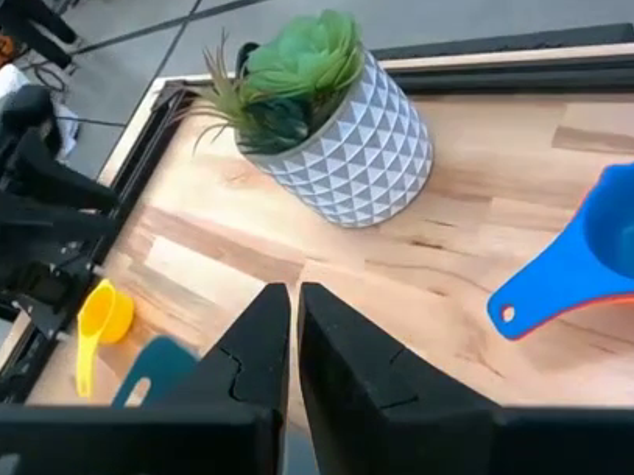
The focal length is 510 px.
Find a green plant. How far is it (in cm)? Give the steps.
Location: (276, 105)
Edges: (209, 103), (361, 68)
Span in the image = √((361 - 209)² + (103 - 68)²) = 156 px
Actual span ≈ 12.0 cm
Distance from the camera = focal length · actual span / span in the image = 510 · 12.0 / 156 = 39.2 cm
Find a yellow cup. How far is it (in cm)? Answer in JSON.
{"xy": [106, 310], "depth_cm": 63.3}
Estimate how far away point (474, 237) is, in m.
0.39
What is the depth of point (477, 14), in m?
1.75
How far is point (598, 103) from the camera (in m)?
0.38
